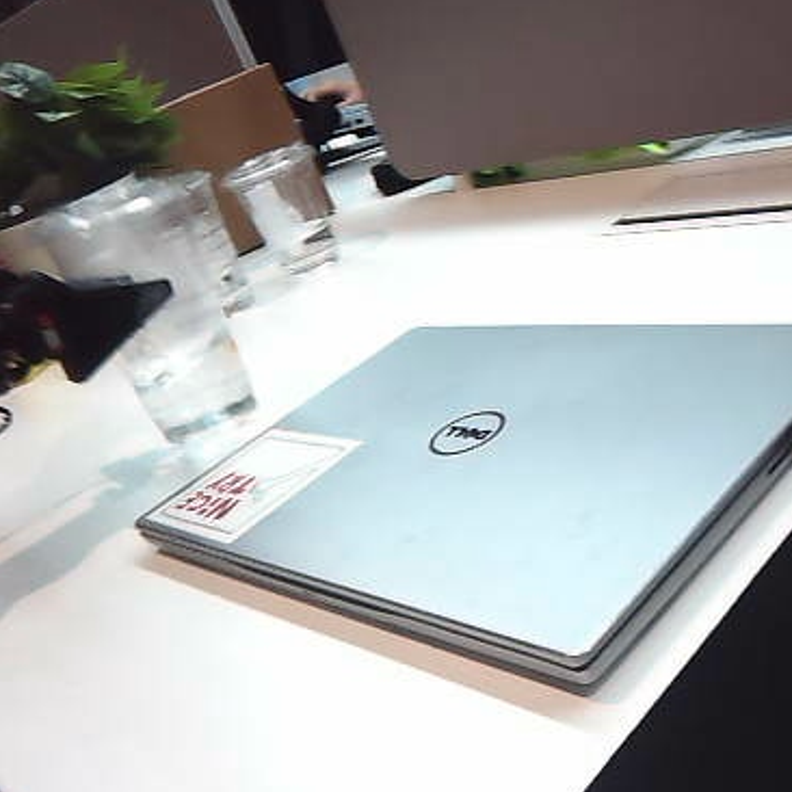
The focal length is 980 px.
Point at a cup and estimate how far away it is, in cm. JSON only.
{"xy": [278, 185], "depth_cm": 93.5}
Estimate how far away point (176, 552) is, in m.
0.51
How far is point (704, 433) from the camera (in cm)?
40.8
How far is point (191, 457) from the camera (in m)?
0.64
